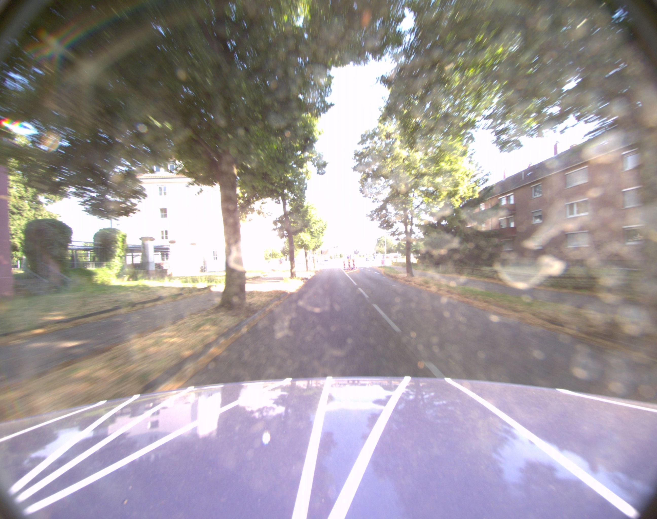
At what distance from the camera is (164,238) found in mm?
28465

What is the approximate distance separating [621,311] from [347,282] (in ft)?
39.6

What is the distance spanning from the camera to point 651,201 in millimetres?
3748

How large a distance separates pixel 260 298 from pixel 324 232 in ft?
97.3

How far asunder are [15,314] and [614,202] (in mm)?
34229

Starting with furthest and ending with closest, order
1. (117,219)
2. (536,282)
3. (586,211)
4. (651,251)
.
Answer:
(586,211), (536,282), (117,219), (651,251)

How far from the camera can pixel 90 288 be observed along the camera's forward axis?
13.4 m

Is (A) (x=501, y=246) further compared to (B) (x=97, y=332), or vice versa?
(A) (x=501, y=246)

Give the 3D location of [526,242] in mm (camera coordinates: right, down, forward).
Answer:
(22201, -2177, 26111)

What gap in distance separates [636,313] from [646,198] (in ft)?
13.8

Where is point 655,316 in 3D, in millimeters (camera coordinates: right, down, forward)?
(5245, 876, 3712)

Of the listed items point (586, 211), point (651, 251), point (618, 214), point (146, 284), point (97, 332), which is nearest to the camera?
point (651, 251)

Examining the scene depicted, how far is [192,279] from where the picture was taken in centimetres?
1939

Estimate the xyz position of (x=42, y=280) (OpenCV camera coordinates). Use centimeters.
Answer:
(-1557, 100, 1248)

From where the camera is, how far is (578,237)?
67.8 feet

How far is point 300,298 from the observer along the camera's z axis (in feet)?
33.5

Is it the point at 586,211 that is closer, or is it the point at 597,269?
the point at 597,269

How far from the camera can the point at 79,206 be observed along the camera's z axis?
25.9 feet

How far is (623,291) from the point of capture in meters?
7.28

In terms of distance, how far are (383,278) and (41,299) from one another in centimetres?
1934

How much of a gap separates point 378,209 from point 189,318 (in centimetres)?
1401

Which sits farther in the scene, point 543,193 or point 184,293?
point 543,193

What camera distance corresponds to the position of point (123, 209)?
900 cm
